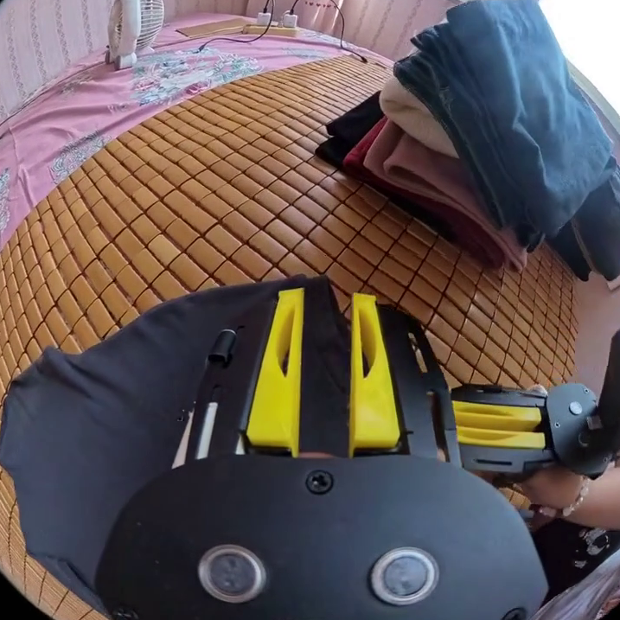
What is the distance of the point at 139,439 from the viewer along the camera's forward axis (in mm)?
138

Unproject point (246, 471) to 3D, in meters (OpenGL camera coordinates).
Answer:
(-0.016, -0.039, -0.051)

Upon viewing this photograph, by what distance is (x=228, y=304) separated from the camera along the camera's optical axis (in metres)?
0.179

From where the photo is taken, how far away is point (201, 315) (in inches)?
6.90

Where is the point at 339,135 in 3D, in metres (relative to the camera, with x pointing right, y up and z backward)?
(0.034, 0.220, -0.257)

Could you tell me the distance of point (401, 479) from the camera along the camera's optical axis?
4.7cm

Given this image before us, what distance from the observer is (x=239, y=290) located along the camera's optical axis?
184 mm

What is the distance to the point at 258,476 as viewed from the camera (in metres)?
0.050

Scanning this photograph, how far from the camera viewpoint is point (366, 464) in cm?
5.1

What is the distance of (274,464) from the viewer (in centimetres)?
5.3

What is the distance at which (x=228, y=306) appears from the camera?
0.588 feet

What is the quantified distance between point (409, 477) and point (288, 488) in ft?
0.092

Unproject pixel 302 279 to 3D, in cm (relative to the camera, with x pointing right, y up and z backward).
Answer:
(-0.7, 2.6, -20.6)
